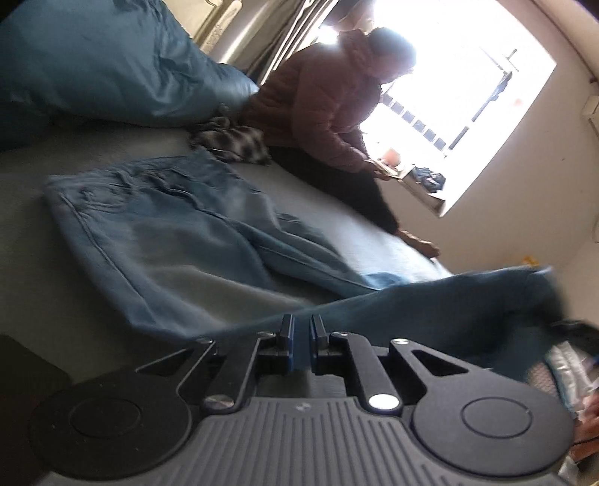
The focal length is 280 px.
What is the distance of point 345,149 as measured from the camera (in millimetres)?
799

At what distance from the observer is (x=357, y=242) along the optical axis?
0.680 metres

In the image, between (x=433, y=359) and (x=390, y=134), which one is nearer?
(x=433, y=359)

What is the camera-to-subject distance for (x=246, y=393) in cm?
6.7

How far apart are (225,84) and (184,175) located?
463 millimetres

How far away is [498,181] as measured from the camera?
1342mm

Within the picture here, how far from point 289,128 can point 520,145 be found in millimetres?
1450

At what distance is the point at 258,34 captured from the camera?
1.064m

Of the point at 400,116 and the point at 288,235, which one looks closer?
the point at 288,235

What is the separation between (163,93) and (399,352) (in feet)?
1.824

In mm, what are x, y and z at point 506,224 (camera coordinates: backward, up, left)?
(-1405, 226, -1281)

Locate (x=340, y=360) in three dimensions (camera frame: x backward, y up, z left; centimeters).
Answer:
(-9.8, -3.7, -1.4)

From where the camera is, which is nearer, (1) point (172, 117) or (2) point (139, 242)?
(2) point (139, 242)

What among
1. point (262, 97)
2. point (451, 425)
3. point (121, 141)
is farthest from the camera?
point (262, 97)

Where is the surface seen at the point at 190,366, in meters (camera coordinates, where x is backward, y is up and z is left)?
(-0.076, -0.032, 0.034)

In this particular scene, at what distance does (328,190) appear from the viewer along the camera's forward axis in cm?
86.1

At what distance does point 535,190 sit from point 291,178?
5.186ft

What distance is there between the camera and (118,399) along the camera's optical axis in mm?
53

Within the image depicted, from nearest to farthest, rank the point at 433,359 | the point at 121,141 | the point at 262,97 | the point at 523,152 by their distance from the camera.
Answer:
the point at 433,359, the point at 121,141, the point at 262,97, the point at 523,152

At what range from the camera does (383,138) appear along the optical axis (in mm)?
1938

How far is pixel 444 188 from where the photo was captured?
1679 millimetres

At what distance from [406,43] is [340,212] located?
0.609m

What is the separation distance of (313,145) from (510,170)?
53.04 inches
